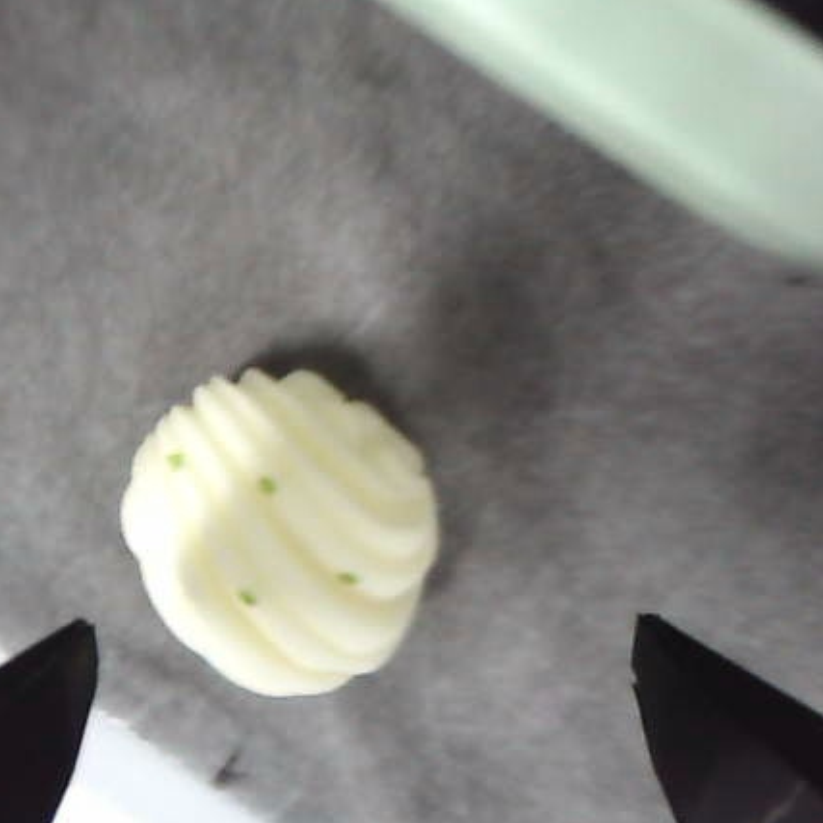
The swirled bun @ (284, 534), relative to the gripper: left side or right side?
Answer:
left
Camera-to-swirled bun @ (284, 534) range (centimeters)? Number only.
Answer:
13.4
